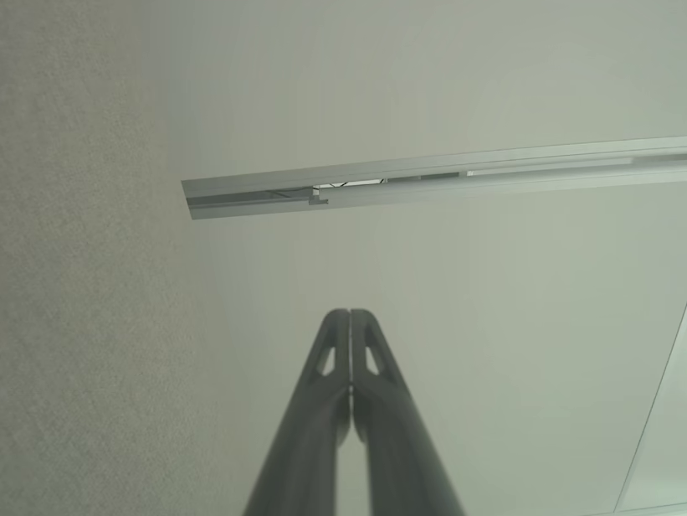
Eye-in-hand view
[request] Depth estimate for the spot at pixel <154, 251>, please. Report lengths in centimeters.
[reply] 32.0cm
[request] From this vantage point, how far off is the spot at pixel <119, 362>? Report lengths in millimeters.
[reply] 247mm
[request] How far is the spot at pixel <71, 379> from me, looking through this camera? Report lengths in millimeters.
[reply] 204mm
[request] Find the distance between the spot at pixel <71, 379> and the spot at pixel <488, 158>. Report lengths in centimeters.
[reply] 69.1cm
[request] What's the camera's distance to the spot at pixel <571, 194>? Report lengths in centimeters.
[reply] 75.6cm
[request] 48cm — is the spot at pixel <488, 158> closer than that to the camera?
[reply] Nope
